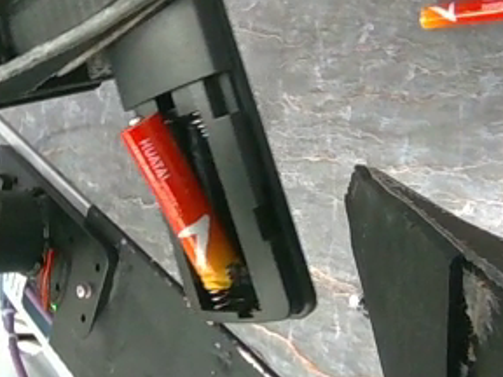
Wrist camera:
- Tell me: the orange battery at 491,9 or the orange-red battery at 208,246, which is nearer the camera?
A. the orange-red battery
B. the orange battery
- A. the orange-red battery
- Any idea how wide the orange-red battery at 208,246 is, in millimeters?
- 10 mm
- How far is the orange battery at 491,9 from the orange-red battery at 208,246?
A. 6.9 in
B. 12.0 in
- A. 6.9 in
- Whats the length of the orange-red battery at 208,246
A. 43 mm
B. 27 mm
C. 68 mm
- A. 43 mm
